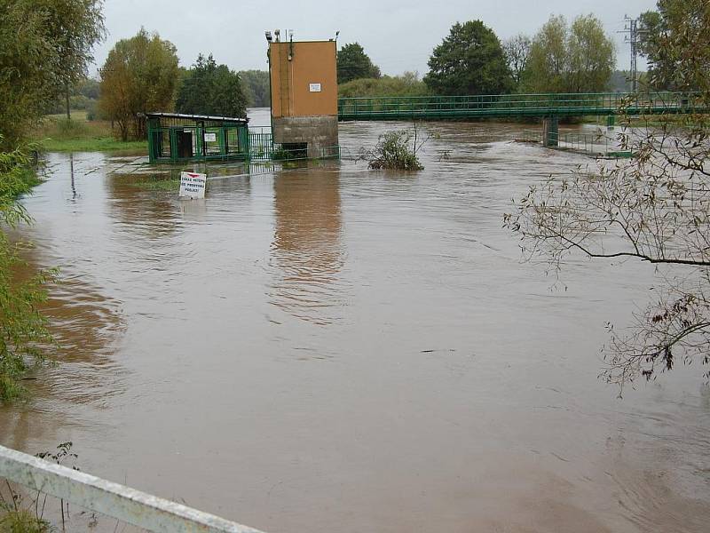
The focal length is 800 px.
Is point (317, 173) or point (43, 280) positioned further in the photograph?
point (317, 173)

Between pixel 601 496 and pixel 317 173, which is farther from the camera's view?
pixel 317 173

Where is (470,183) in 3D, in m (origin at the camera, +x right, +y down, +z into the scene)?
(4.53, -3.25, 31.31)

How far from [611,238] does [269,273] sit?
8.33 metres

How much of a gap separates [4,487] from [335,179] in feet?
86.7

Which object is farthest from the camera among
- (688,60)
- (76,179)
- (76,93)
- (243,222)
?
(76,93)

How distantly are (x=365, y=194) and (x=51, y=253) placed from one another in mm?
12395

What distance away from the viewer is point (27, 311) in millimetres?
8562

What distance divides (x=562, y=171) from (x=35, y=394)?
3092cm

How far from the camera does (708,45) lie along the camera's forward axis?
264 inches

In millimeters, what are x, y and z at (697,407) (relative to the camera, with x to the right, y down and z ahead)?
(3766, 1548, 8805)

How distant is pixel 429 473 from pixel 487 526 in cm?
95

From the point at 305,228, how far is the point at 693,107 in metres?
13.7

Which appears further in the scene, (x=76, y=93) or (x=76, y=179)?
(x=76, y=93)

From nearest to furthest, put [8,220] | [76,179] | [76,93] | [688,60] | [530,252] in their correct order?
1. [688,60]
2. [8,220]
3. [530,252]
4. [76,179]
5. [76,93]

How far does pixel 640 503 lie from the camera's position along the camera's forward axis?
268 inches

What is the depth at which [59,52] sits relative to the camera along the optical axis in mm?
30469

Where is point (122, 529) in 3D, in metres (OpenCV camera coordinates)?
(-1.72, 1.94, 5.92)

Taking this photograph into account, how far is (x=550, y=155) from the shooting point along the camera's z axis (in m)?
46.7

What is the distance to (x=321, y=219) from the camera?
2153 cm

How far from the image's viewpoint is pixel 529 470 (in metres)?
7.32

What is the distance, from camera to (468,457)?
7.55 meters

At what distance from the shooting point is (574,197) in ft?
80.0
